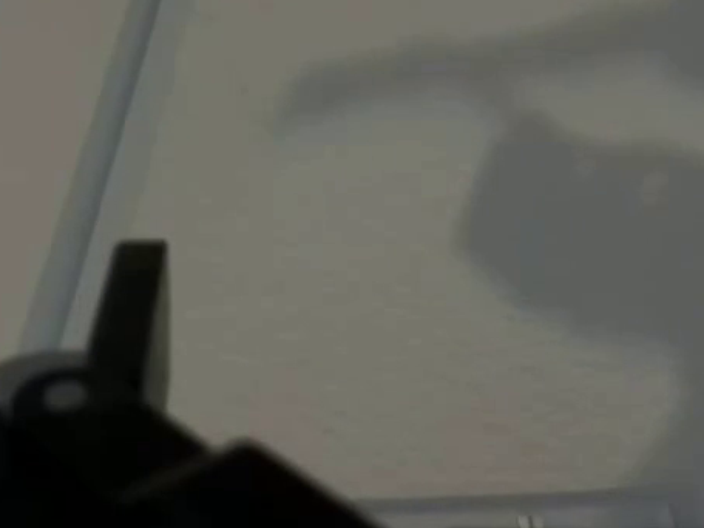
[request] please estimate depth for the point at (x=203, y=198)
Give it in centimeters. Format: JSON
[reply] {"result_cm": 42.4}
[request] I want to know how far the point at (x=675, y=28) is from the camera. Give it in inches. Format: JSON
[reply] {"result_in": 19.2}
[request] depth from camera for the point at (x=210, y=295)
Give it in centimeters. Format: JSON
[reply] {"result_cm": 38.0}
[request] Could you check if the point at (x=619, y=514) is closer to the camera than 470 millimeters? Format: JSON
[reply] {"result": true}
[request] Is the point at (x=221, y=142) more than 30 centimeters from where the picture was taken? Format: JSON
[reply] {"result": true}
